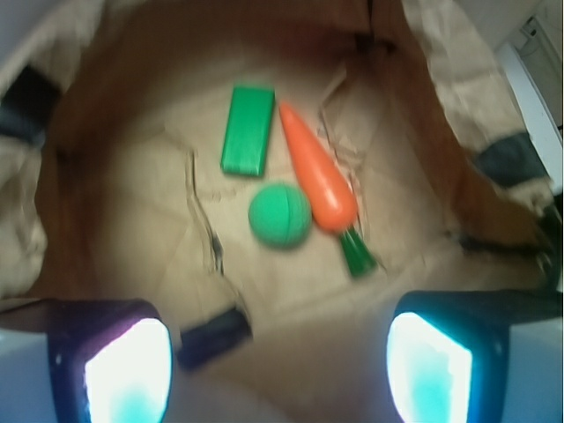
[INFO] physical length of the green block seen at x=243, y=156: 6.3 cm
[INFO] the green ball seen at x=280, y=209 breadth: 3.9 cm
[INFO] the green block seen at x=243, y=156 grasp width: 3.0 cm
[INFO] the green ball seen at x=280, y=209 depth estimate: 17.4 cm
